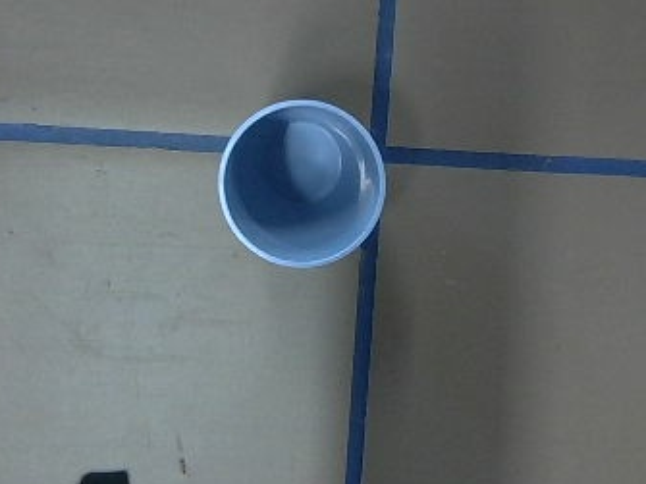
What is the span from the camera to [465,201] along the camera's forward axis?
52.9 centimetres

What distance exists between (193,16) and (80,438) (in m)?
0.259

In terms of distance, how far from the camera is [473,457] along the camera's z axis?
0.555m

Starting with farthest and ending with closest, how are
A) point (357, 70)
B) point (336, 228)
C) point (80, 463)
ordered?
point (80, 463) → point (357, 70) → point (336, 228)

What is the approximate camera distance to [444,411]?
0.550m

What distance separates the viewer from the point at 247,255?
53.0 cm

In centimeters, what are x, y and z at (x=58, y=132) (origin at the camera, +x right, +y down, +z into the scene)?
(-15.3, -6.4, 51.4)

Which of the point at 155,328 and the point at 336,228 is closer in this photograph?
the point at 336,228

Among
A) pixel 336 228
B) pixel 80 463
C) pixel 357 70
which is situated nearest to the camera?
pixel 336 228

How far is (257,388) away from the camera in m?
0.544

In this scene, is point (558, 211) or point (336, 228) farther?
point (558, 211)

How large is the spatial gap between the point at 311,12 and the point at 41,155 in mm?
177

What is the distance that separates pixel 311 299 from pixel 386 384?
69mm

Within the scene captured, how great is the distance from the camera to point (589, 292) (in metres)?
0.540

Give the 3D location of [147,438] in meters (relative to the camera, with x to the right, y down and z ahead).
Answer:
(-0.105, 0.117, 0.547)

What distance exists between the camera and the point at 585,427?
0.554m

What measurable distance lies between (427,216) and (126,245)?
178mm

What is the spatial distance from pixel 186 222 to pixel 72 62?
0.370ft

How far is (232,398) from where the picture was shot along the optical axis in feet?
1.786

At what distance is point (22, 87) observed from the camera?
0.509 m

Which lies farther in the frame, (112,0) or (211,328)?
(211,328)

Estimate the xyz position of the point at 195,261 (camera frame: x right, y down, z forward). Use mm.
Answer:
(-75, 11, 530)

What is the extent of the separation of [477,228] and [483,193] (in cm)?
2.1
